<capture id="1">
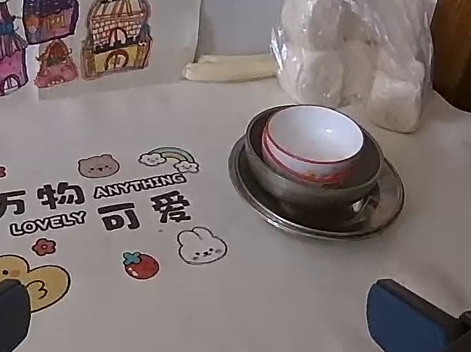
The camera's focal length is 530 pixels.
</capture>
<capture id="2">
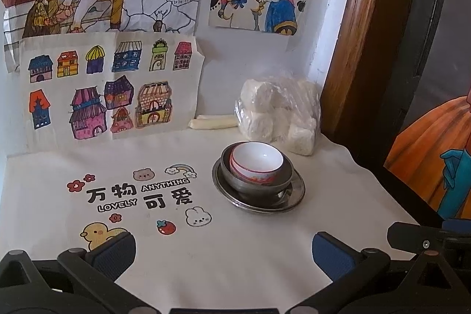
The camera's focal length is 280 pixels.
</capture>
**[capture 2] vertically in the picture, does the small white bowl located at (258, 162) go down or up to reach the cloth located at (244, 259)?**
Down

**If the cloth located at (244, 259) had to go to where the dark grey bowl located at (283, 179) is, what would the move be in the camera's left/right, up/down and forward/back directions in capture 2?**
Right 69 millimeters, then up 111 millimeters, then forward 70 millimeters

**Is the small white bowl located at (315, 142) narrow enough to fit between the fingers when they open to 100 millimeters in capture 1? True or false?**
True

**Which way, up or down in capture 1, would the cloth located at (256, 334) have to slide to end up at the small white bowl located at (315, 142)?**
Up

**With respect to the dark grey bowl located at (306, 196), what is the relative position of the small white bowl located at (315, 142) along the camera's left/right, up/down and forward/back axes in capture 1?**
Right 14 millimeters, then up 45 millimeters, then forward 32 millimeters

